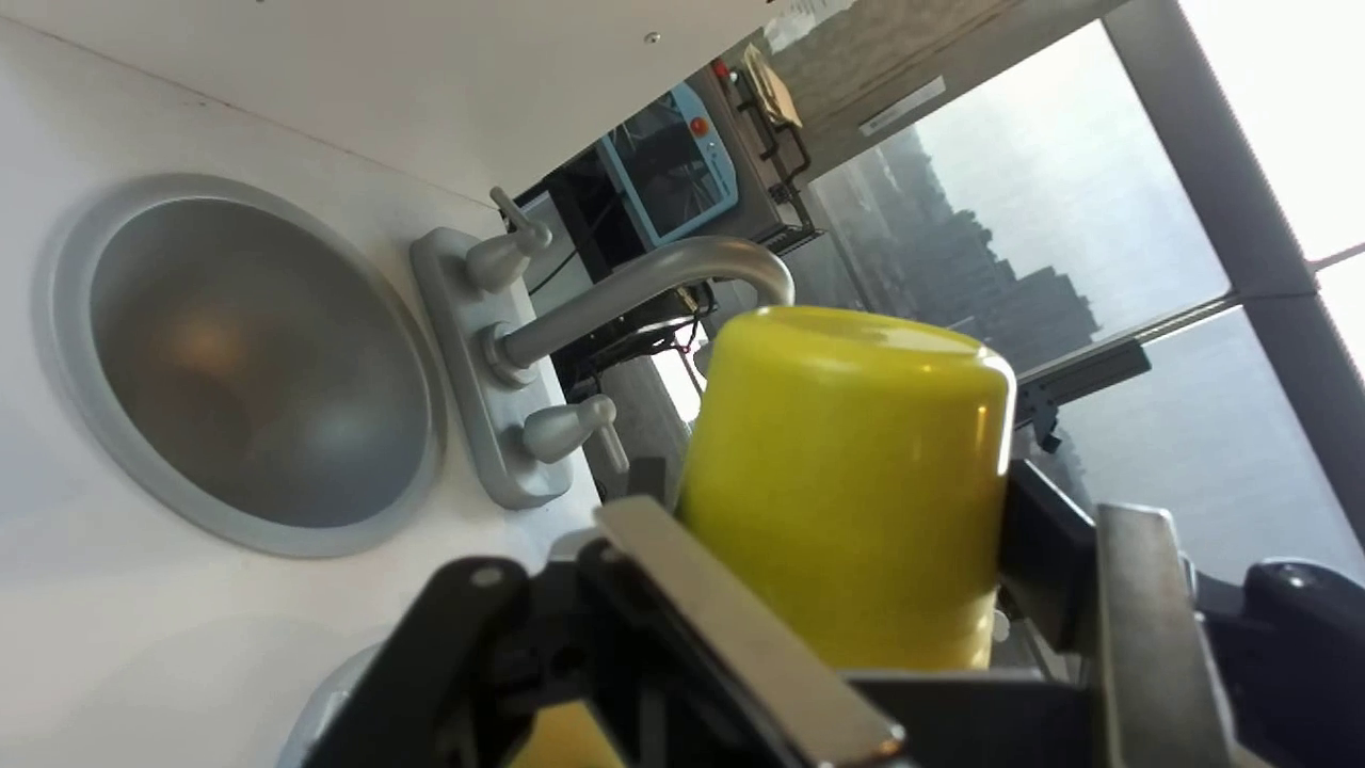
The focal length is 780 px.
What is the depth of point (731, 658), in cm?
8.6
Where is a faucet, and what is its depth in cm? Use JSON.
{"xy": [609, 299], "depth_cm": 38.4}
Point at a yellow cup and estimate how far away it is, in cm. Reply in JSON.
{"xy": [849, 479], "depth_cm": 12.0}
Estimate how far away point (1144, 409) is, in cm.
316.9
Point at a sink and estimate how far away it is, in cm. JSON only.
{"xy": [255, 374], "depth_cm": 31.3}
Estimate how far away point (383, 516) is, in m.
0.32
